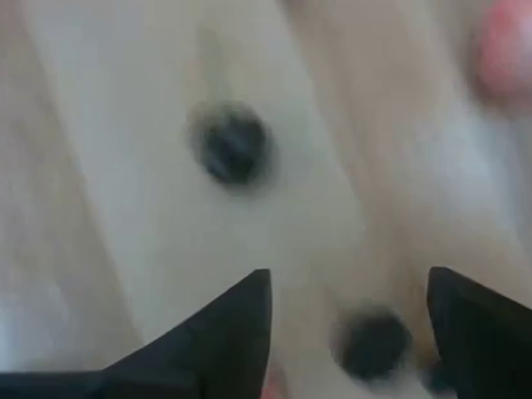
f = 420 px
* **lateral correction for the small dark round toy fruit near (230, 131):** left
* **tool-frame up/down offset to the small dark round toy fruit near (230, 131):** 3 centimeters up
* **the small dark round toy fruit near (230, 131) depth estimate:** 13 centimeters
